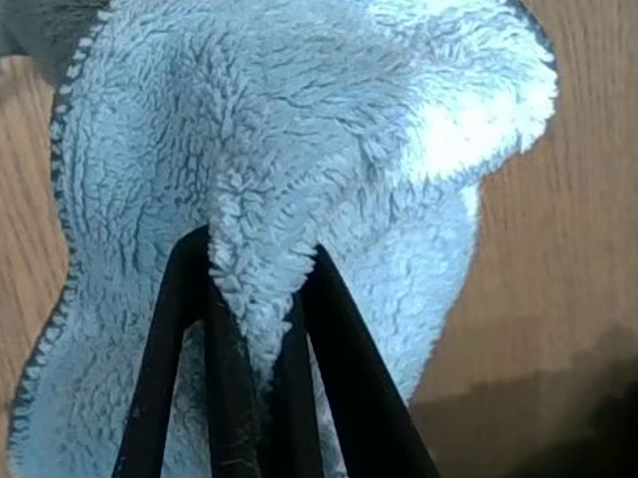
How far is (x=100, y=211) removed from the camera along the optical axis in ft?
0.467

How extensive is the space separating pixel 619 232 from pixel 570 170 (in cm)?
5.8

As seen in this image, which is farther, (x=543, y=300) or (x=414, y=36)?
(x=543, y=300)

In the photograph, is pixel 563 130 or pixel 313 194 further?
pixel 563 130

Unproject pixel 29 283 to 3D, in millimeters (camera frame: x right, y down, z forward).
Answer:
(-176, 27, 501)

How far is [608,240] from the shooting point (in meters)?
0.579

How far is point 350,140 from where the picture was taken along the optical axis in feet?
0.422

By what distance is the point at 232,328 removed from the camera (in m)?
0.113

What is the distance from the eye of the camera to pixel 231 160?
0.404 feet

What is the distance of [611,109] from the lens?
21.30 inches

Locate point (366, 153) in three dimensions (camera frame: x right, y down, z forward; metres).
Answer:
(0.007, -0.012, 0.130)

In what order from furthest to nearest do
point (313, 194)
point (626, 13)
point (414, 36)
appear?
point (626, 13), point (414, 36), point (313, 194)

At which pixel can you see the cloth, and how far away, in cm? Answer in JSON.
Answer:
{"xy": [279, 114], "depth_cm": 12.8}

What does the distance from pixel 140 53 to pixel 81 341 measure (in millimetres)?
53

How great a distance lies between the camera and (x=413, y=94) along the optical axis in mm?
138

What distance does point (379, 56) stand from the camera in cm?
14.3

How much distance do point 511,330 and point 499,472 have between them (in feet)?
0.397

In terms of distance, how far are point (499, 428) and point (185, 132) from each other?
21.03 inches
